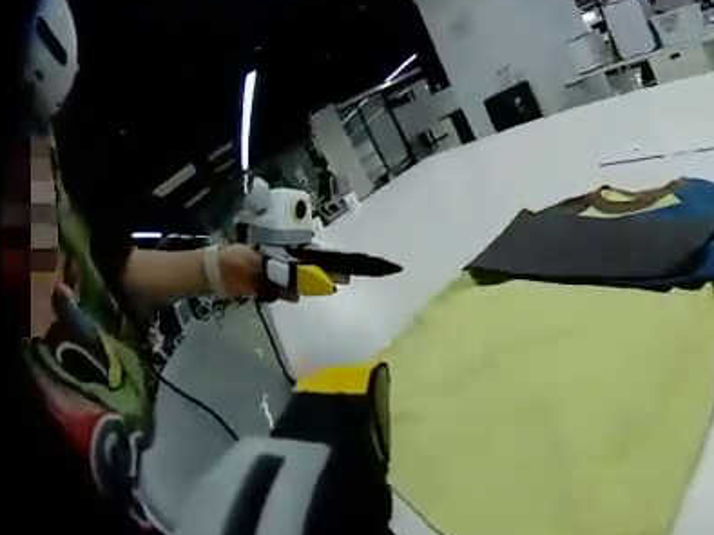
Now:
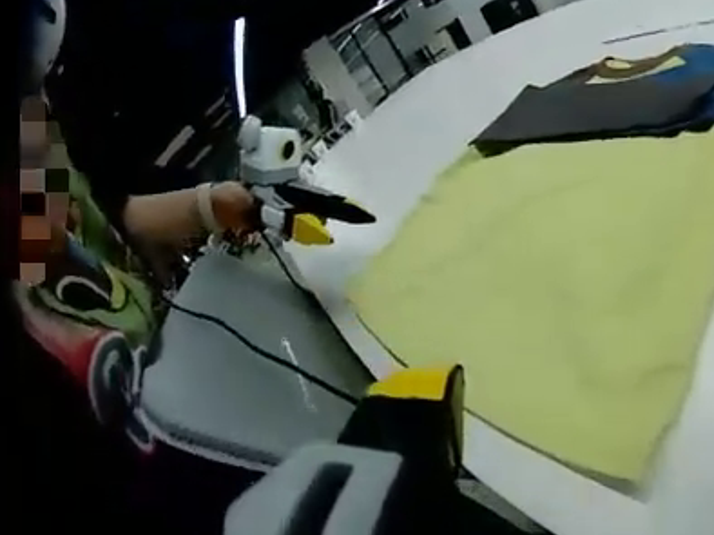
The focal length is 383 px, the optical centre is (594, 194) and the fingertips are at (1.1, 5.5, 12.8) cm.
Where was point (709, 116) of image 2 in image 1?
[701, 275]
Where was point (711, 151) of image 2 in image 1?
[701, 312]
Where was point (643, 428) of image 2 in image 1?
out of view
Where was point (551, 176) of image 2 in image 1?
[543, 319]
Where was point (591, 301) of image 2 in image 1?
[577, 461]
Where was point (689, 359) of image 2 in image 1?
[667, 525]
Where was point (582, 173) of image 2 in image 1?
[574, 320]
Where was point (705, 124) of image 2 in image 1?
[697, 282]
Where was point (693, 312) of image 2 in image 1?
[673, 481]
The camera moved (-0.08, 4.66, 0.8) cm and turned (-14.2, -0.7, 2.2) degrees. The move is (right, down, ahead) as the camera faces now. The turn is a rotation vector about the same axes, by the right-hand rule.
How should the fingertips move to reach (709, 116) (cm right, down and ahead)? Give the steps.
Same point in image 1: (701, 275)
Lens distortion: too large to triangulate
Depth: about 27.5 cm
Right of the camera: about 8.7 cm
Down from the camera: about -5.8 cm
From the fingertips = (right, down, depth) - fingertips = (8.7, -5.8, 27.5) - (1.1, 5.5, 12.8) = (7.6, -11.3, 14.7) cm
Between the fingers? no
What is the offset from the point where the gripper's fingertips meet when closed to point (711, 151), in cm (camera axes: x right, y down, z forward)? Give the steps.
Same point in image 1: (701, 312)
Lens distortion: too large to triangulate
Depth: about 26.0 cm
Right of the camera: about 8.3 cm
Down from the camera: about -3.0 cm
From the fingertips = (right, down, depth) - fingertips = (8.3, -3.0, 26.0) - (1.1, 5.5, 12.8) = (7.2, -8.5, 13.2) cm
Between the fingers? no
